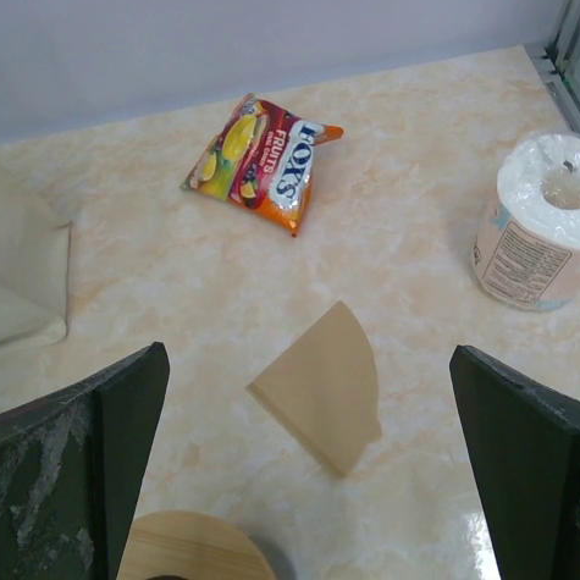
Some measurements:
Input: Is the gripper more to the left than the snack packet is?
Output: no
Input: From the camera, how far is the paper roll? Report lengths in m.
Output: 0.356
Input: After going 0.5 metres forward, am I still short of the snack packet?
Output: no
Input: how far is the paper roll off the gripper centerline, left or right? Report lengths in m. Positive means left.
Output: -0.192
